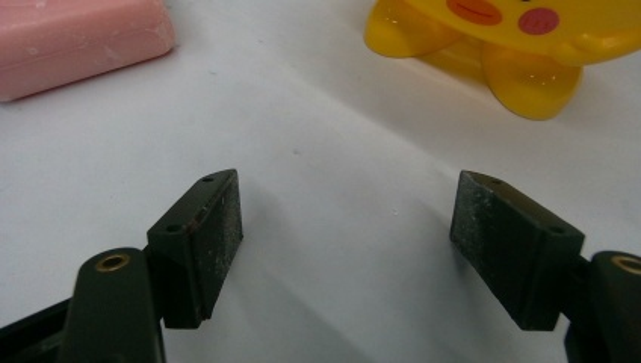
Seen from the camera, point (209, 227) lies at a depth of 7.0cm.
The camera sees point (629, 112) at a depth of 13.0cm.
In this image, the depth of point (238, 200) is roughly 9.1cm.
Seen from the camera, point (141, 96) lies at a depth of 13.2cm.
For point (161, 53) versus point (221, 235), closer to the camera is point (221, 235).
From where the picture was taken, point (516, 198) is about 7.4cm away.
